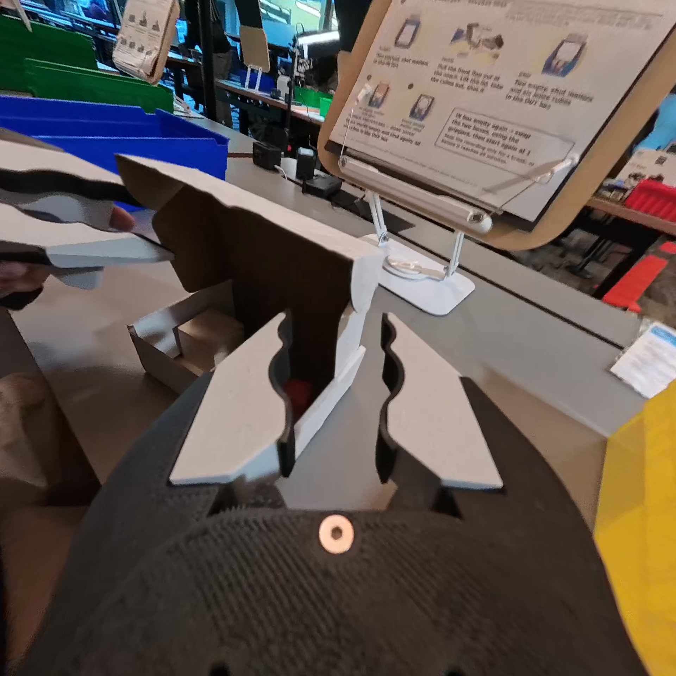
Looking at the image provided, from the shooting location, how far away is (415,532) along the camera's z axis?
0.050 meters

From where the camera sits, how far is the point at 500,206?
30.0cm

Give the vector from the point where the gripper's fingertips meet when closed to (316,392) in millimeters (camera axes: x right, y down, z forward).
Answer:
(-18, 61, 88)

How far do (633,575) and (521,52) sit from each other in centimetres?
43.8

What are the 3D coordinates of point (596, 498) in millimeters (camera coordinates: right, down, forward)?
(222, 138, 244)

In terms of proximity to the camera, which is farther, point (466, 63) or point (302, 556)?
point (466, 63)

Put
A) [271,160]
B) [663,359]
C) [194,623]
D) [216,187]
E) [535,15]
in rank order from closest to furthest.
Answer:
1. [194,623]
2. [216,187]
3. [535,15]
4. [663,359]
5. [271,160]

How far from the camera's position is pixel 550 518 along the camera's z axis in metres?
0.056

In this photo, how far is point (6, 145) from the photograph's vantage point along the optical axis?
0.171 m

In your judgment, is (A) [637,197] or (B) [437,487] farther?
(A) [637,197]

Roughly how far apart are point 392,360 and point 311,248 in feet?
0.309

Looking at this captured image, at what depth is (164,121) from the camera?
57.1cm

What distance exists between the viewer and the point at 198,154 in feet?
1.563

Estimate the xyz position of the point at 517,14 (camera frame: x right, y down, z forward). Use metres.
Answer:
(0.180, -0.324, 0.284)

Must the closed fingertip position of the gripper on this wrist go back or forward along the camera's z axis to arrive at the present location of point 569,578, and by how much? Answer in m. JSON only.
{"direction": "back", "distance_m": 0.105}

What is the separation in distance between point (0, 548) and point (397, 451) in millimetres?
312

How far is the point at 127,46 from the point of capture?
957 mm

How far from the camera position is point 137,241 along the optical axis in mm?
184

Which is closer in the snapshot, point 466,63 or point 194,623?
point 194,623

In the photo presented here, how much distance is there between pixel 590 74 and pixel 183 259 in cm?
39.4

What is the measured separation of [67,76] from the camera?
0.642m

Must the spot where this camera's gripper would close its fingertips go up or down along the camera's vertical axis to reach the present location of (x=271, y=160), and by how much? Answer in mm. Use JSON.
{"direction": "up", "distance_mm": 463}

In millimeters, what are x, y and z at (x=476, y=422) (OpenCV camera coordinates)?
(37, 23, 75)

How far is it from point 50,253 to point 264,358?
0.517 ft

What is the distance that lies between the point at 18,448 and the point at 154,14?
1315 millimetres

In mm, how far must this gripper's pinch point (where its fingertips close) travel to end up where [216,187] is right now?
114

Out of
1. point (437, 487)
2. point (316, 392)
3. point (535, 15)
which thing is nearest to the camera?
point (437, 487)
